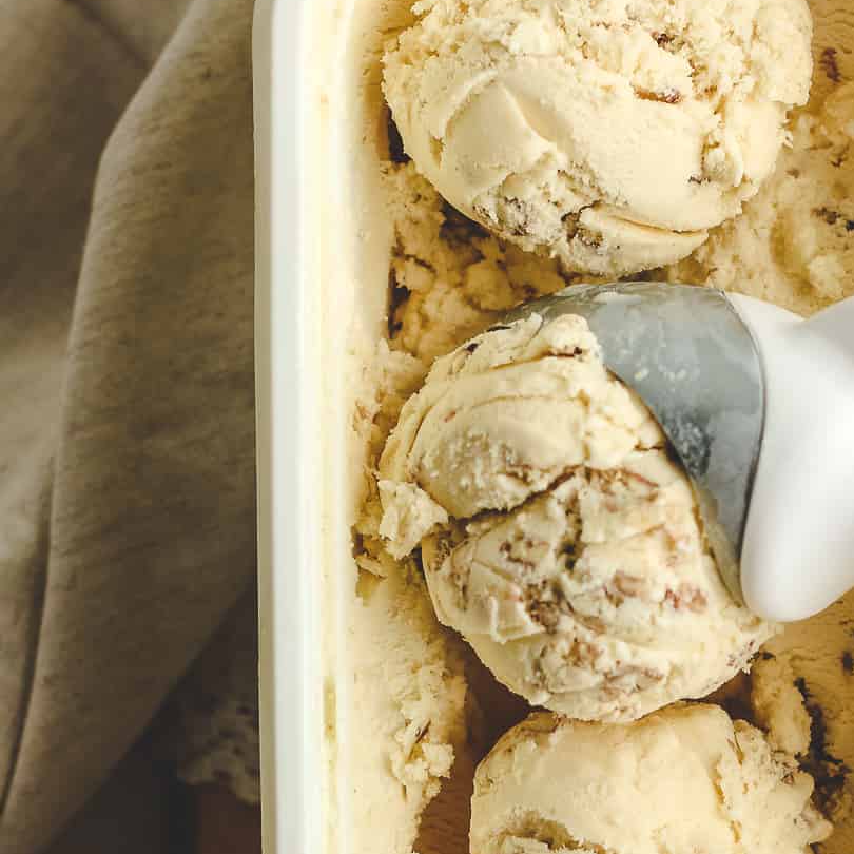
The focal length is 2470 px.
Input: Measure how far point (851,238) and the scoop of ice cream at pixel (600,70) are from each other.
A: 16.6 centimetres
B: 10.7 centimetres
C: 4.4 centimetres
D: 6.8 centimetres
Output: C
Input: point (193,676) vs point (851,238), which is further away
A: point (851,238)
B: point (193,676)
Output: B
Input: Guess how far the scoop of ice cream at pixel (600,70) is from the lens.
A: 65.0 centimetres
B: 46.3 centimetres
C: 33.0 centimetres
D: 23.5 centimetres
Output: C
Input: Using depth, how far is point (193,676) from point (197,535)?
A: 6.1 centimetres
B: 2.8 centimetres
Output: B
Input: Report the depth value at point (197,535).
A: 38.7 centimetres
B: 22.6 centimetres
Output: A
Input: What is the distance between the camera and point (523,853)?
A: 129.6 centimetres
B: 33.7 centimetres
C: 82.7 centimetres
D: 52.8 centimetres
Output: B
